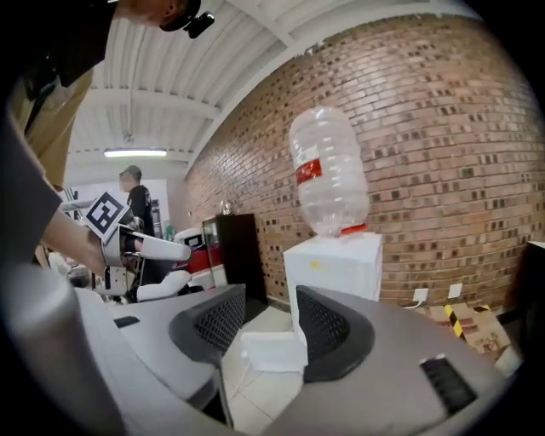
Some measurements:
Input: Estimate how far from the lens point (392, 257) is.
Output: 581 mm from the camera.
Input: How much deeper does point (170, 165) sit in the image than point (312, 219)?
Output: Estimated 2174 mm.
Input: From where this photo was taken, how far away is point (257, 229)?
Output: It's roughly 1296 mm from the lens.
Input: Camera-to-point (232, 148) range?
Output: 1416 mm from the camera.
